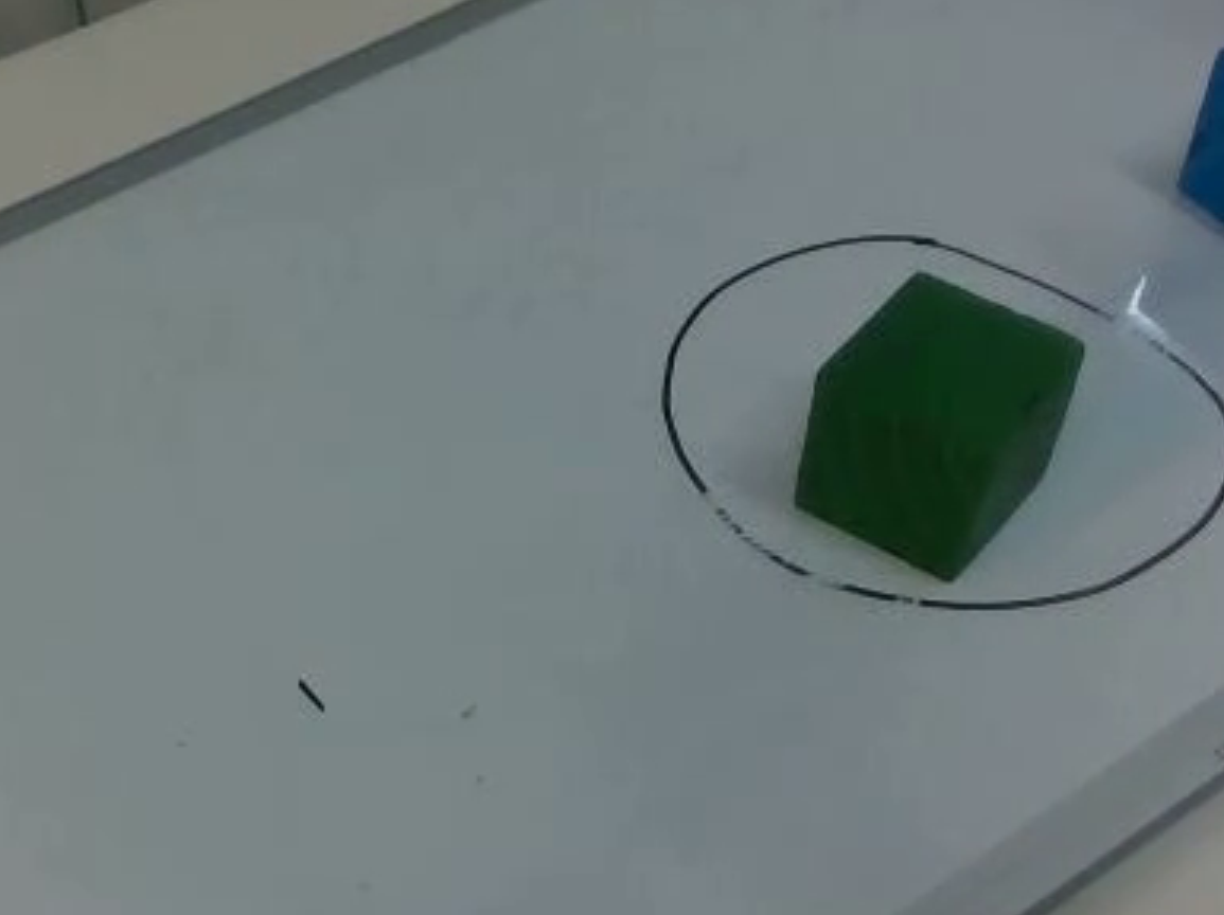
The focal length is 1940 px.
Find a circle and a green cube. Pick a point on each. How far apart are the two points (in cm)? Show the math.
Circle: pixel (1146, 468), depth ≈ 53.6 cm
Green cube: pixel (939, 408), depth ≈ 48.4 cm
Offset in the image plane ≈ 7.2 cm
Depth offset = 53.6 − 48.4 = 5.2 cm
Straight-line distance = √(offset in the image plane² + depth offset²) = √(7.2² + 5.2²) = 8.9 cm
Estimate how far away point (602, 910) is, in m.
0.455
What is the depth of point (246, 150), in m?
0.667
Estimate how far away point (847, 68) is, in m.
0.672
